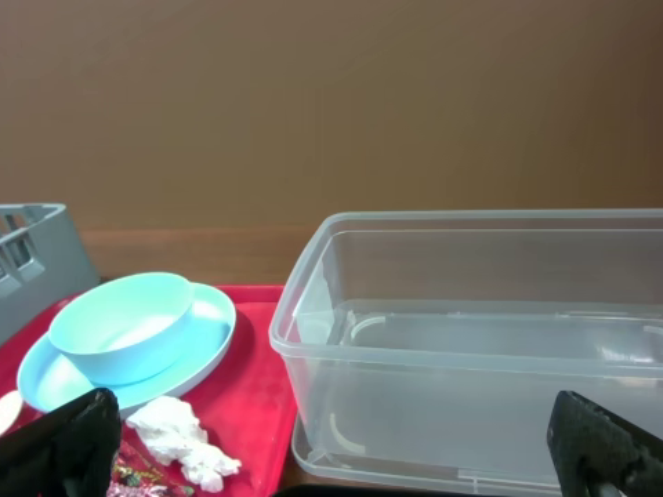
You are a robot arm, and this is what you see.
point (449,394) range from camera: 24 centimetres
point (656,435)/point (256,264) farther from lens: Point (256,264)
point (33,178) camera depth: 69 centimetres
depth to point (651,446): 7 centimetres
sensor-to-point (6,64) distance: 60 centimetres
